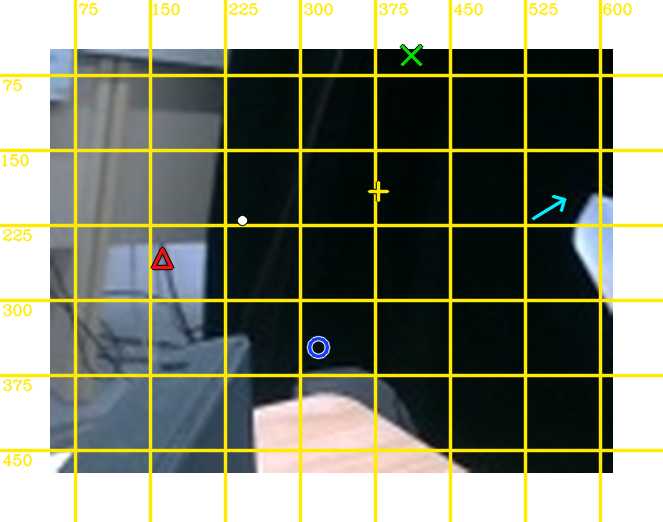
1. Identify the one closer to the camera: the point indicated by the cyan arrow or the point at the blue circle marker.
The nearer to the camera, of the point indicated by the cyan arrow and the point at the blue circle marker, is the point indicated by the cyan arrow.
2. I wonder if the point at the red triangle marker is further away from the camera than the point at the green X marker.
Yes
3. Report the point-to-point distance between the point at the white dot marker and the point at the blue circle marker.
Taking depth into account, the point at the white dot marker and the point at the blue circle marker are 0.28 m apart.
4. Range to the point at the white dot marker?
Along the camera's viewing axis, the point at the white dot marker is 1.56 m out.
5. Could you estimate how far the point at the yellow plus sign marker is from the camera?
Relative to the camera, the point at the yellow plus sign marker sits at a depth of 1.58 m.
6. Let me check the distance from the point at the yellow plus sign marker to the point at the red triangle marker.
The estimated distance from the point at the red triangle marker to the point at the yellow plus sign marker is 0.63 m.
